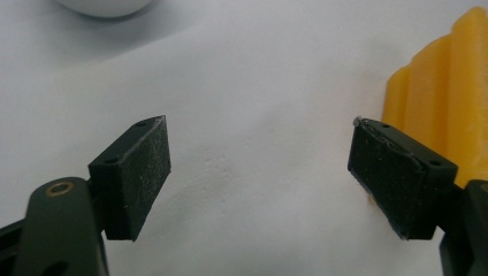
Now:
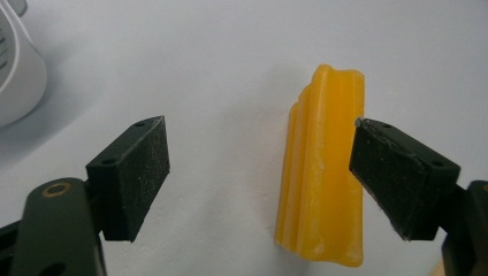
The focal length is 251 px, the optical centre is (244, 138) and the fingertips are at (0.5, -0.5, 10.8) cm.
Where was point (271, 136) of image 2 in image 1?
[367, 97]
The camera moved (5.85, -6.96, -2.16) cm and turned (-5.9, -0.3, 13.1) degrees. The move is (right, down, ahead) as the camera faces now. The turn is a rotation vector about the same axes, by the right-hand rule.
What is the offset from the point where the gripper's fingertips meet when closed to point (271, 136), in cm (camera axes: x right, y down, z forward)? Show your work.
In image 1: (367, 97)
Lens distortion: small
With the camera's turn undone = (367, 97) rotated by (5.9, 0.3, -13.1) degrees = (356, 42)
Shift in y = 42 - 136 = -94 px
Pixels from centre = 42 - 138 = -96 px
Depth = (focal length × move down - pixels from centre × move ahead) / shift = (251 × (-6.96) - (-96) × (-2.16)) / (-94) = (-1746.96 - 207.36) / (-94) = -1954.32 / (-94) = 20.8 cm
Right of the camera = (x - centre x) × depth / focal length = (271 - 244) × 20.8 / 251 = 2.2 cm
Down from the camera = (y - centre y) × depth / focal length = (136 - 138) × 20.8 / 251 = -0.2 cm
Offset = (right, down, depth) - fingertips = (2.2, -0.2, 20.8) - (0.5, -0.5, 10.8) = (1.7, 0.3, 10.0) cm
Between the fingers? no
